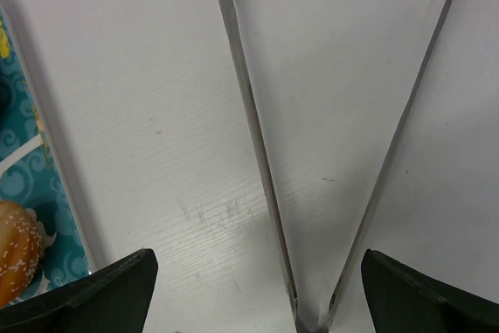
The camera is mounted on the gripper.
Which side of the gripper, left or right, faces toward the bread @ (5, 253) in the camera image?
left
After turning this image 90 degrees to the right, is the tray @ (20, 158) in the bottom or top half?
top
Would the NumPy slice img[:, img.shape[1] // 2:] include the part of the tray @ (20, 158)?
no
